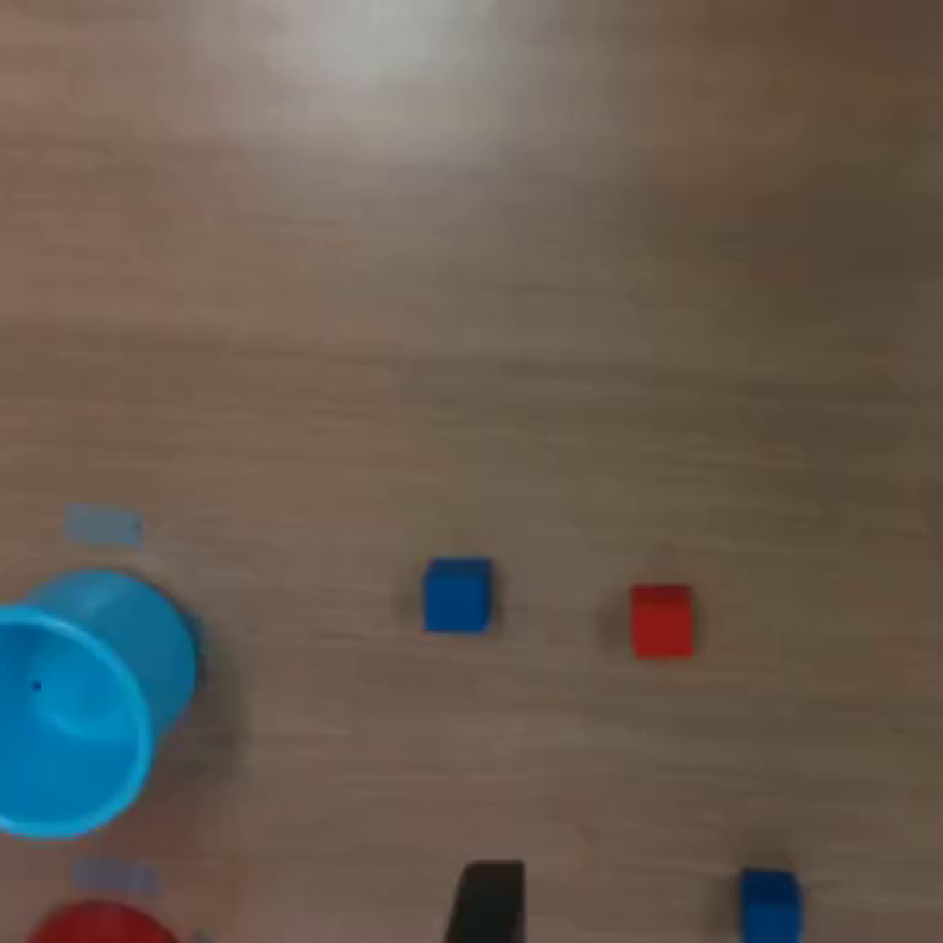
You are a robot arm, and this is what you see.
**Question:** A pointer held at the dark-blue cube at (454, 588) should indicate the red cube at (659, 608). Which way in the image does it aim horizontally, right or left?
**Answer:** Right

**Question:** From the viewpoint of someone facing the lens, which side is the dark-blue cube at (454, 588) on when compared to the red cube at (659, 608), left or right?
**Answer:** Right

